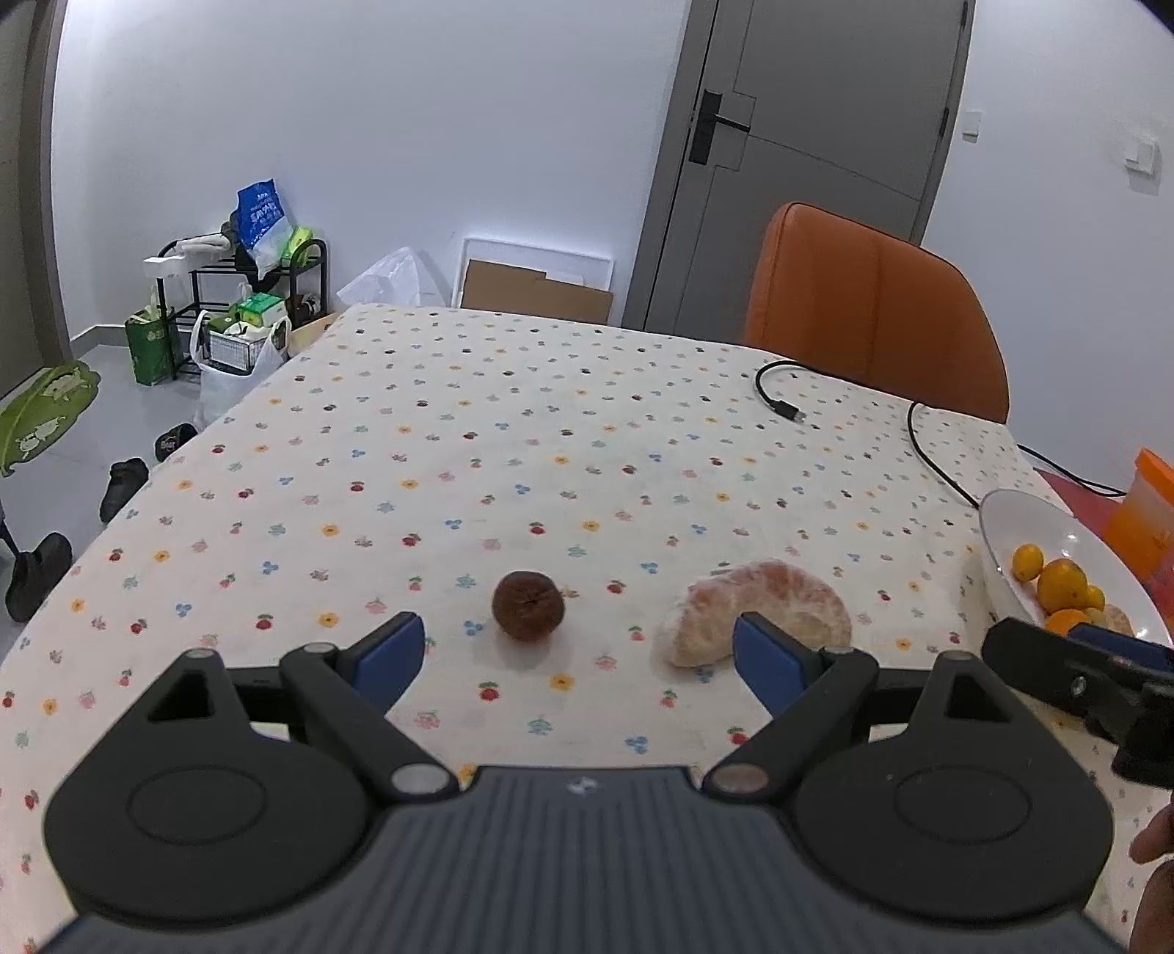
Say whether the dark brown fruit at 527,601 appears up or down from the black handle at 711,100 in the image. Answer in JSON.
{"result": "down"}
From this view, does the dark brown fruit at 527,601 appear wider than 10 mm? Answer in JSON.
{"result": true}
The dark brown fruit at 527,601 is fixed in place; which horizontal direction should the black handle at 711,100 be shifted to reach it? Answer in JSON.
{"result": "left"}
What horizontal direction, left or right, takes the white plate at 1012,518 to the dark brown fruit at 527,601 in this picture? Answer in JSON.
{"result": "left"}
In camera depth, does carrying the dark brown fruit at 527,601 to the black handle at 711,100 take it farther from the lens or closer to the lens? Answer in JSON.
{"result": "farther"}
